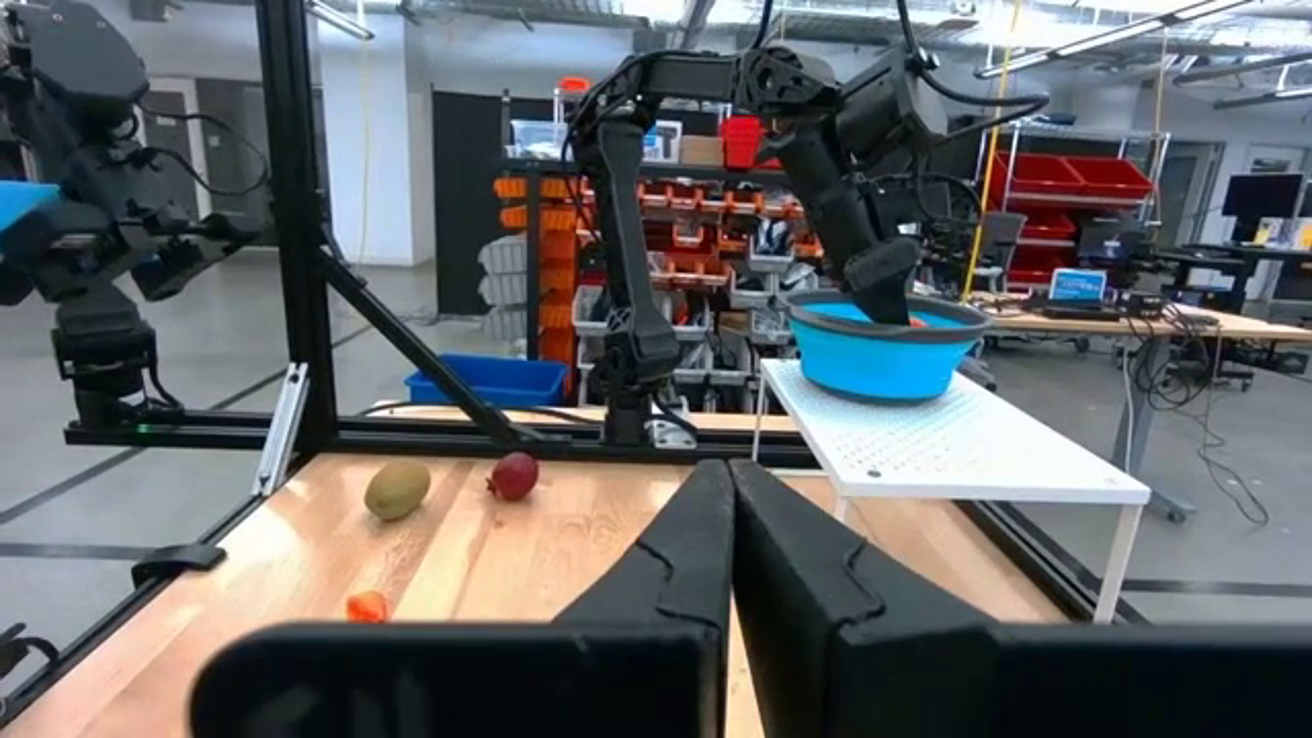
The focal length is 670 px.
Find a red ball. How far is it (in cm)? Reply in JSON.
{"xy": [513, 480], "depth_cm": 66.9}
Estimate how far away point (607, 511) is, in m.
0.67
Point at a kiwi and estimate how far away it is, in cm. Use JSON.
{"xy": [398, 484], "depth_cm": 62.8}
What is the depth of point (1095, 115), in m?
4.86
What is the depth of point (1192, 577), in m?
2.19
